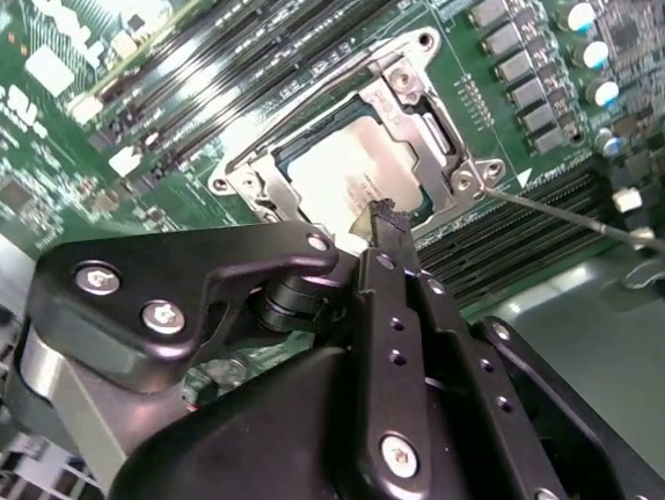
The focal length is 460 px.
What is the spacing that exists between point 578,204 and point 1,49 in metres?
0.222

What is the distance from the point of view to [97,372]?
6.9 centimetres

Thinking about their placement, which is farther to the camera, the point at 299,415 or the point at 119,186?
the point at 119,186

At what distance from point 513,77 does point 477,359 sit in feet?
0.349

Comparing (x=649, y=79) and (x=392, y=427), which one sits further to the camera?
(x=649, y=79)

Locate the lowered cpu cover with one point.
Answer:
(408,96)

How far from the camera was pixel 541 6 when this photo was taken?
150 millimetres

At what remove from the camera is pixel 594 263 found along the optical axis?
20.2cm

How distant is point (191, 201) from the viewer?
192mm

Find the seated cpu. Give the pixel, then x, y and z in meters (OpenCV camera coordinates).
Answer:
[350,174], at (0.007, -0.029, 0.174)

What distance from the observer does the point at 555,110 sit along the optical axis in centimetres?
16.7

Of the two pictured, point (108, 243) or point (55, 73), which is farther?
point (55, 73)

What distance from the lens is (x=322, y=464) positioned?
2.52 inches

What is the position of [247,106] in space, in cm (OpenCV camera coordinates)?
(-3.1, -5.2, 16.8)

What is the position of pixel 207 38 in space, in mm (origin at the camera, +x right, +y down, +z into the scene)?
(-41, -70, 155)

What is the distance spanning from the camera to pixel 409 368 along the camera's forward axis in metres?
0.081

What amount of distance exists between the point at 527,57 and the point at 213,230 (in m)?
0.121

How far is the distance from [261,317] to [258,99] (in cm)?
9.0

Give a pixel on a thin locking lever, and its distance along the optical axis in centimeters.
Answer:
(581, 219), 14.3 centimeters

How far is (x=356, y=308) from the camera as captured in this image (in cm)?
10.1
